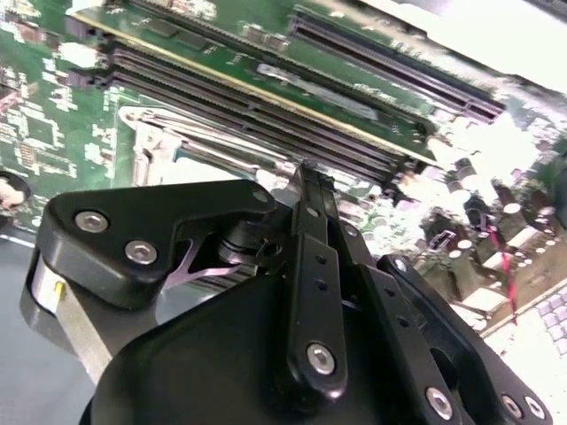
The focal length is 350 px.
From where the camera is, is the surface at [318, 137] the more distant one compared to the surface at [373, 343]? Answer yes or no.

Yes

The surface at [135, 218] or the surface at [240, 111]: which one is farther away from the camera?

The more distant is the surface at [240, 111].

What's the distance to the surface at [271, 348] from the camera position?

The surface at [271, 348] sits about 6.9 cm away.

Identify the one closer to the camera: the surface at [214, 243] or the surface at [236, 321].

The surface at [236, 321] is the nearer one.

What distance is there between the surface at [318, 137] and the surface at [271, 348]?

Somewhere around 11.0 cm.

